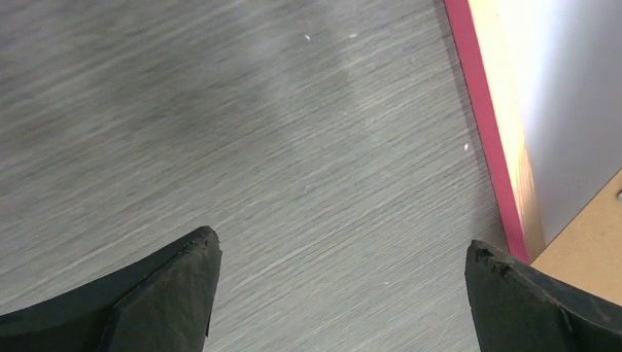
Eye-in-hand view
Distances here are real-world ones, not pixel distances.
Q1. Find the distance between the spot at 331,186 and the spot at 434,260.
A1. The spot at 331,186 and the spot at 434,260 are 3 inches apart.

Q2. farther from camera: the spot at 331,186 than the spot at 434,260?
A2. No.

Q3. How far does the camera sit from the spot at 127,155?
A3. Measured from the camera, the spot at 127,155 is 8 inches away.

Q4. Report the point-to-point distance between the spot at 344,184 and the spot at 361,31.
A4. distance from the spot at 344,184 to the spot at 361,31 is roughly 3 inches

